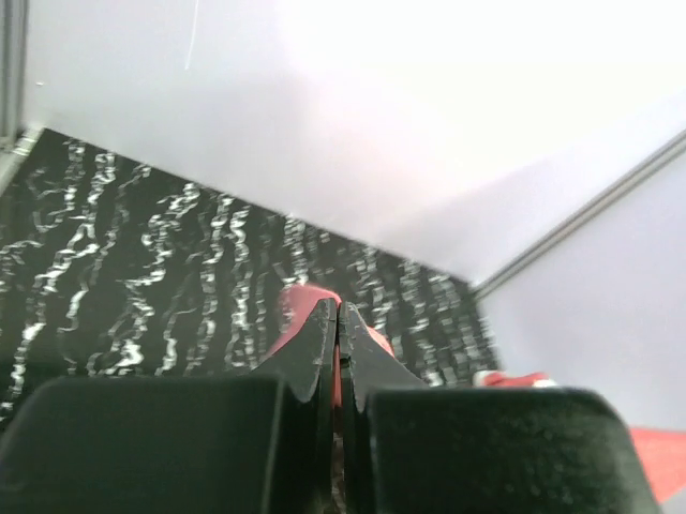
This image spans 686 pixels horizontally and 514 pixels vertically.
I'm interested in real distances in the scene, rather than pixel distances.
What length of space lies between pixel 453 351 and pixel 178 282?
650mm

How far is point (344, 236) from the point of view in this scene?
104.8 centimetres

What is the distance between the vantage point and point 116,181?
0.766 metres

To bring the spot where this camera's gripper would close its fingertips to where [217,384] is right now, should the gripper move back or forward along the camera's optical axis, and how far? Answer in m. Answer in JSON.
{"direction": "back", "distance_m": 0.115}

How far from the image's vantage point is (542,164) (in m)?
0.930

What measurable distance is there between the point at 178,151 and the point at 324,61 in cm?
33.8

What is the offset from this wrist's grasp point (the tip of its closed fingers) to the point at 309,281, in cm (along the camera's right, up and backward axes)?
(-7.3, -2.3, -73.5)

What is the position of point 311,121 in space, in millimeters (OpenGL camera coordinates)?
(-63, 265, -793)

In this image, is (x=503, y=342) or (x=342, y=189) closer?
(x=342, y=189)

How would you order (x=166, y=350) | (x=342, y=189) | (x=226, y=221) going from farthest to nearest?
1. (x=342, y=189)
2. (x=226, y=221)
3. (x=166, y=350)

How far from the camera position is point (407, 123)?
0.817 meters

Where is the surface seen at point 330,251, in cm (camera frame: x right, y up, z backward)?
(-3.3, 2.3, -98.3)

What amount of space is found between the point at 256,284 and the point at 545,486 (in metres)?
0.795

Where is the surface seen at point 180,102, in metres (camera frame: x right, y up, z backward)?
(-0.292, 0.283, -0.739)

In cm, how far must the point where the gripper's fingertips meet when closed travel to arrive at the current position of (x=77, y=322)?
57.7

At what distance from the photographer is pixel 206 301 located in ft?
2.357

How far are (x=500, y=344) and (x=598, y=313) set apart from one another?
271 millimetres

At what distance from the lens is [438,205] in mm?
1003

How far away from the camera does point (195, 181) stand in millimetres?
879

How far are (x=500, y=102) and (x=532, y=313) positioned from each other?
0.583 metres

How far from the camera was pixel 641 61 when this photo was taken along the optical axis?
2.485 ft

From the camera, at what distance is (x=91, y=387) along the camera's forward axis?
0.115 feet

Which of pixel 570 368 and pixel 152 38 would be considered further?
pixel 570 368

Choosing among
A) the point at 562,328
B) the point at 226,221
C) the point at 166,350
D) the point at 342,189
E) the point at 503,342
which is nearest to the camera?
the point at 166,350

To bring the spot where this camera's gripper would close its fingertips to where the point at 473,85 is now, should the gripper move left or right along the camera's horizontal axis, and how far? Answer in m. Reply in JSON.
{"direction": "right", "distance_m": 0.239}

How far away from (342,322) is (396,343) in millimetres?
818
